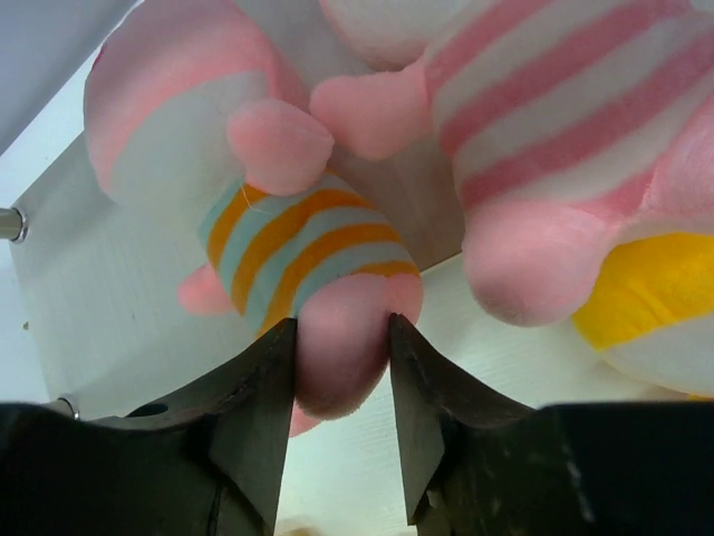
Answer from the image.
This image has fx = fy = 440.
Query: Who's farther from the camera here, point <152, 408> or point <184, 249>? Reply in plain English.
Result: Of point <152, 408> and point <184, 249>, the one farther from the camera is point <184, 249>.
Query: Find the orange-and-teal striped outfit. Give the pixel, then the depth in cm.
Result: <302, 247>, 15 centimeters
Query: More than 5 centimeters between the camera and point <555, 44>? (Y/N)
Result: Y
